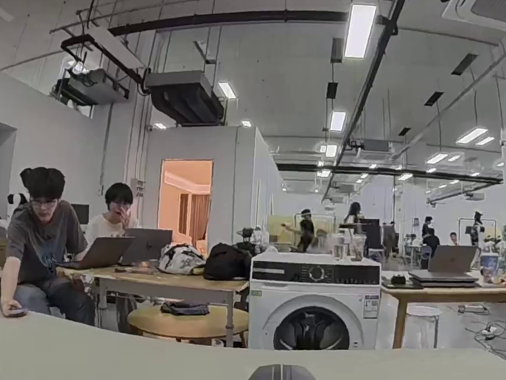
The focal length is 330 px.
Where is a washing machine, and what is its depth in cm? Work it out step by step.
Position in the image: (308, 303)
Opposite edges: (249, 299), (379, 304)
Apparent span = √((379 - 249)² + (304 - 299)²) = 130 px
Physical span ≈ 57.9 cm
Distance = focal length · physical span / apparent span = 330 · 57.9 / 130 = 147.0 cm
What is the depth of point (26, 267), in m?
1.518
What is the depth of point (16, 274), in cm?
124.3
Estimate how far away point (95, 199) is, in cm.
580.8
